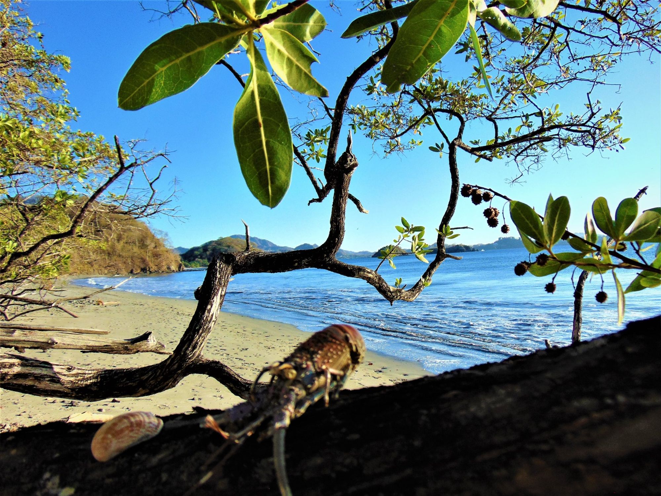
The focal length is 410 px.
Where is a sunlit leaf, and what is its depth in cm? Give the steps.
Location: (262, 135)
Edge pixels: (250, 39), (271, 207)
Size in the image = √((271 − 250)² + (207 − 39)²) = 169 px
True size ≈ 9.4 cm
Depth = focal length × true size / size in the image = 410 × 9.4 / 169 = 22.8 cm
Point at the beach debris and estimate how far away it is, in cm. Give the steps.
Location: (124, 434)
Edge pixels: (92, 449), (158, 417)
Size in the image = √((158 − 92)² + (449 − 417)²) = 73 px
True size ≈ 3.6 cm
Depth = focal length × true size / size in the image = 410 × 3.6 / 73 = 20.2 cm
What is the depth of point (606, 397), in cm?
17.5
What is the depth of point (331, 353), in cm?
19.7
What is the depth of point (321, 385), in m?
0.192
